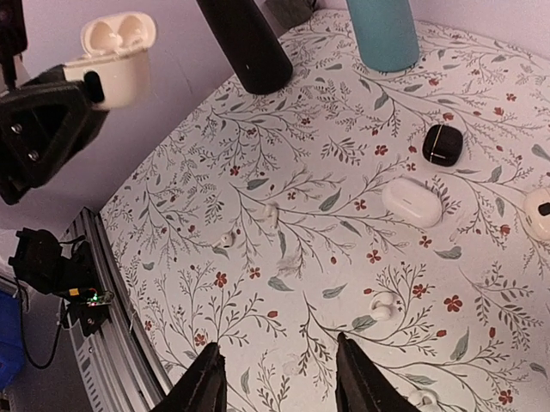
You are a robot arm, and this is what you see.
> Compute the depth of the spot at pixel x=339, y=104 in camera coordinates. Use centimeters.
40.8
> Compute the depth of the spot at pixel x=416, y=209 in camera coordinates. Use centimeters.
26.3
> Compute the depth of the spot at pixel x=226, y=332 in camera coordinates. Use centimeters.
30.1
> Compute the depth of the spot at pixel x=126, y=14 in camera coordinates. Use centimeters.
11.8
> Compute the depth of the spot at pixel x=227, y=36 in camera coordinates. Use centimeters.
39.9
